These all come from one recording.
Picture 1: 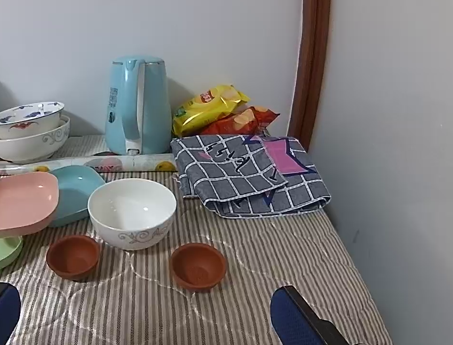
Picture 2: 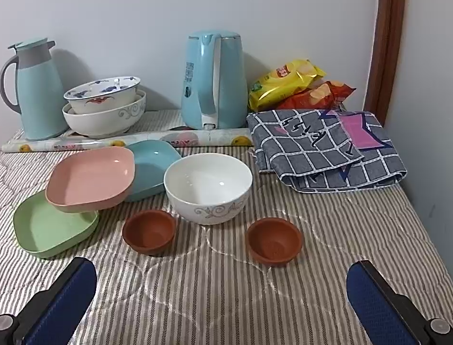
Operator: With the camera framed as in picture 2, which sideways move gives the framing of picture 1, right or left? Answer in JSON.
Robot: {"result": "right"}
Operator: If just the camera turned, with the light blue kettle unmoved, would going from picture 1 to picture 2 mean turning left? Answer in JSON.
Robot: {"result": "yes"}
